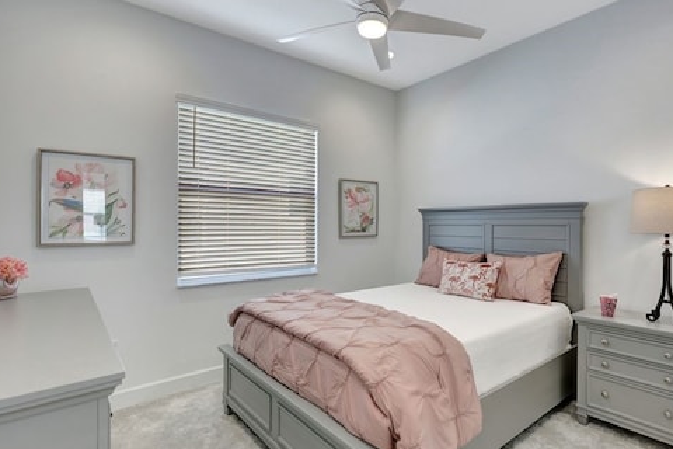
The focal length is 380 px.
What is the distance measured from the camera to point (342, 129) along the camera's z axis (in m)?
4.21

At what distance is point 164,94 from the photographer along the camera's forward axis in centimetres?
320

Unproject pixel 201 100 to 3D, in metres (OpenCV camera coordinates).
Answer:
(-1.12, -1.05, 3.34)

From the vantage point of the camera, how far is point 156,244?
3184mm

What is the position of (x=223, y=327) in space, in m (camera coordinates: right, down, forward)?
(-0.97, 0.92, 3.50)

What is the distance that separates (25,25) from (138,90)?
691 millimetres

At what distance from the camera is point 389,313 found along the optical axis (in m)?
2.29

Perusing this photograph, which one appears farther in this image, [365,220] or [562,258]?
[365,220]

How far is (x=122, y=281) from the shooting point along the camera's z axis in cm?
305

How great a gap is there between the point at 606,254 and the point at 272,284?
9.56 ft

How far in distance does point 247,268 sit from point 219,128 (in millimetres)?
1302

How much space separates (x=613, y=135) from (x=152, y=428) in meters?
3.94

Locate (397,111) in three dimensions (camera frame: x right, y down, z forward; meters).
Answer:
(0.79, -1.42, 4.67)

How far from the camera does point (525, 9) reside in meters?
2.77

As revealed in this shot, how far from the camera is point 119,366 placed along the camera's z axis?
1.10m

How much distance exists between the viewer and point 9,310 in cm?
190

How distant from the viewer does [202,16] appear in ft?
10.3

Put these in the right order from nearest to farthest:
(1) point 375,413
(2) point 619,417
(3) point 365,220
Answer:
(1) point 375,413 → (2) point 619,417 → (3) point 365,220

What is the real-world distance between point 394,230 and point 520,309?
7.32 ft

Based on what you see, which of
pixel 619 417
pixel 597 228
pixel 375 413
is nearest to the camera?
pixel 375 413

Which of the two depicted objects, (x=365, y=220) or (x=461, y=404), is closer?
(x=461, y=404)

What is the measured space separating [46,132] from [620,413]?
424 centimetres

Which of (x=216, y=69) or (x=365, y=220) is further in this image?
(x=365, y=220)
